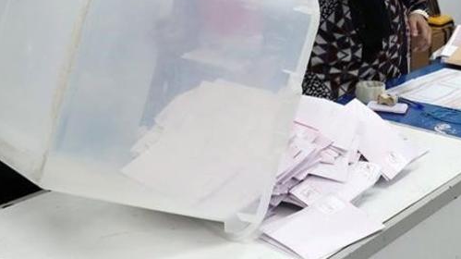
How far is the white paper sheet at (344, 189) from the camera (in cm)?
158.7
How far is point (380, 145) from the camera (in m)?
1.76
